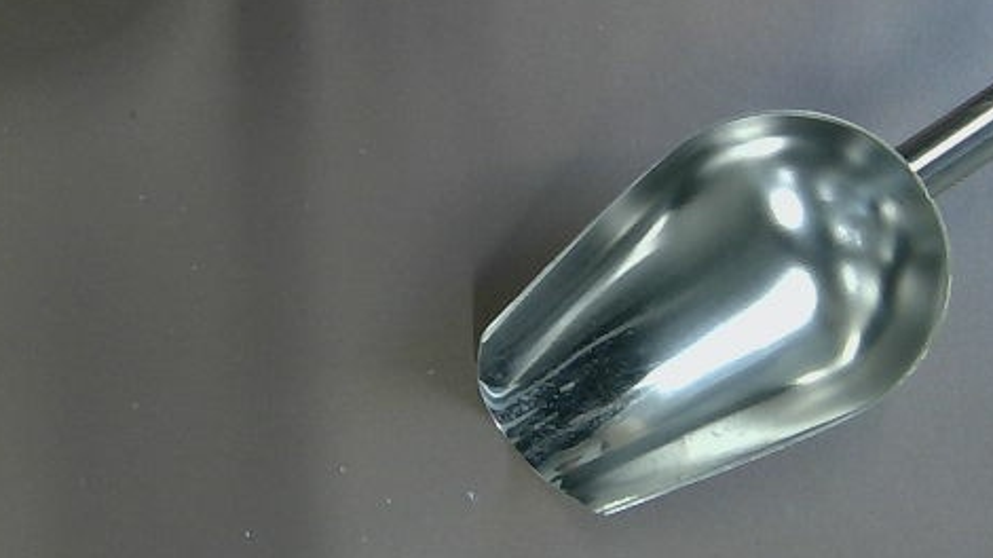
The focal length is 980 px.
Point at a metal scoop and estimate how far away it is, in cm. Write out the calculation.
Location: (761, 286)
Edges: (761, 115), (885, 390)
Size in pixels = sqrt((885 - 761)^2 + (390 - 115)^2) = 302 px
Physical size: about 9.1 cm
Depth = focal length * physical size / size in pixels = 980 * 9.1 / 302 = 29.5 cm
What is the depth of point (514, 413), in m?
0.319
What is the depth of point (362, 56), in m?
0.330
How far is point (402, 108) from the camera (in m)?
0.330
